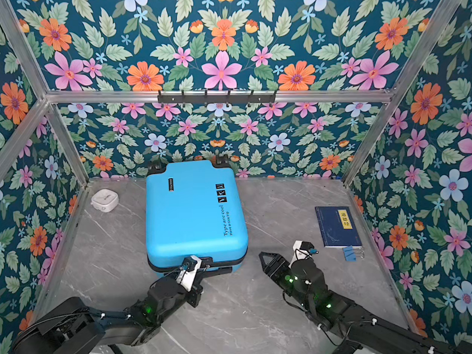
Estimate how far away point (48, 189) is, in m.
1.01
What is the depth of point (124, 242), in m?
1.02
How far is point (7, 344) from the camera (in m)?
0.80
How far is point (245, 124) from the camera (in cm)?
105.5
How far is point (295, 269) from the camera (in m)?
0.65
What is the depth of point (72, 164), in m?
1.16
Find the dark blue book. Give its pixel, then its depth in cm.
(338, 223), 106.3 cm
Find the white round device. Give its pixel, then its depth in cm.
(104, 200), 110.1 cm
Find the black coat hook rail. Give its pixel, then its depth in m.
(206, 99), 0.932 m
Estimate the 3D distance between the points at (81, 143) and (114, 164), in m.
0.15
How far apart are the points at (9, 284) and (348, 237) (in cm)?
113.1
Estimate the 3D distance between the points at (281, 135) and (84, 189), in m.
0.88
